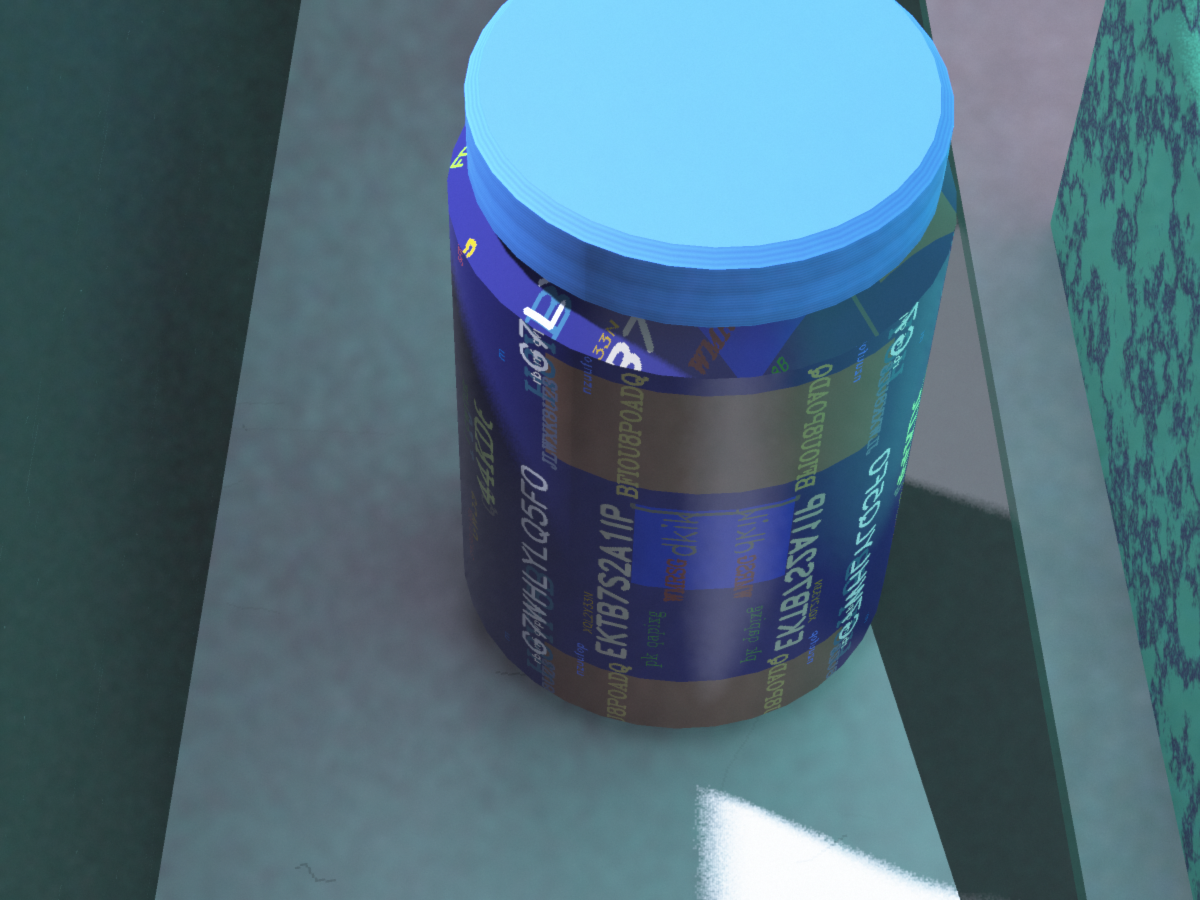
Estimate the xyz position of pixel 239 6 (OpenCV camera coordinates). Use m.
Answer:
(-0.065, -0.080, 0.409)

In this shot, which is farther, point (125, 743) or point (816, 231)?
point (125, 743)

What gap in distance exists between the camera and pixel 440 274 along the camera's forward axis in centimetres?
44.0

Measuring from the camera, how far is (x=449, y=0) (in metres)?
0.491

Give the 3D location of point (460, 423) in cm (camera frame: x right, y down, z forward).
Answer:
(-2.2, -0.4, 35.4)

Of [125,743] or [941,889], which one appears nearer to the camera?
[125,743]

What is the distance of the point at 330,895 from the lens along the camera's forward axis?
356 millimetres

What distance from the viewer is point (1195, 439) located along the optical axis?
1.220 meters

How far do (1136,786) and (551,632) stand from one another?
0.978 m

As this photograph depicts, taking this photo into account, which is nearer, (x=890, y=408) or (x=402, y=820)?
(x=890, y=408)

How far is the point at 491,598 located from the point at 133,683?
0.064 meters

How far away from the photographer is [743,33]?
0.315 meters

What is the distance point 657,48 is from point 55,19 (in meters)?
0.083

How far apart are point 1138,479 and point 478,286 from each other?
1.073 metres

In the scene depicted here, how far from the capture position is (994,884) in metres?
0.361

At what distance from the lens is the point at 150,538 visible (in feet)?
1.123

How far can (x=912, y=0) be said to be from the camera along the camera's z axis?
0.496 meters
